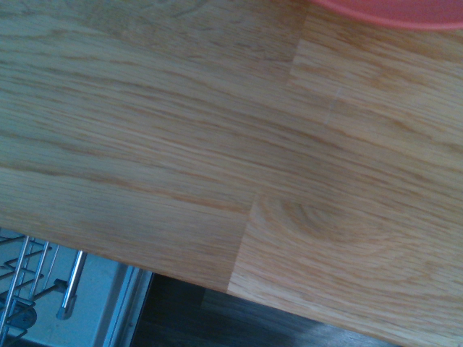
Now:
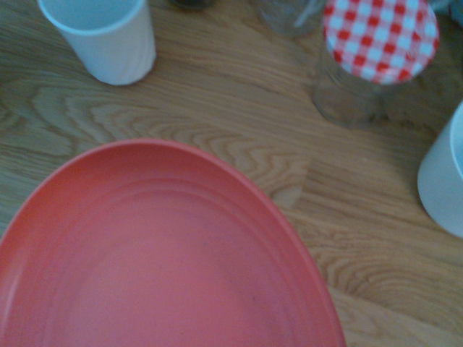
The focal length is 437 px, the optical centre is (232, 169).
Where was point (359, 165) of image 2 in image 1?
out of view
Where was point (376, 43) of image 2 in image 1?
out of view
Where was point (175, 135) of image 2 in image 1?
out of view
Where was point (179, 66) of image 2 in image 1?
out of view
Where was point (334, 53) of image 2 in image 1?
out of view
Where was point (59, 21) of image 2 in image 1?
out of view
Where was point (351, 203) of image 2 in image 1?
out of view
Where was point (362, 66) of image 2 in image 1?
out of view
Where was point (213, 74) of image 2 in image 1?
out of view
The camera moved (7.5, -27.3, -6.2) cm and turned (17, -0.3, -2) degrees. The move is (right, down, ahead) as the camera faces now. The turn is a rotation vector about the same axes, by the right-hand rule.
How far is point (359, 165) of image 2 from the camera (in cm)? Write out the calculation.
Same point in image 1: out of view, so can't triangulate
Depth ≈ 36.8 cm
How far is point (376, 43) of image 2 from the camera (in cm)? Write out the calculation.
Same point in image 1: out of view, so can't triangulate
Depth ≈ 29.7 cm
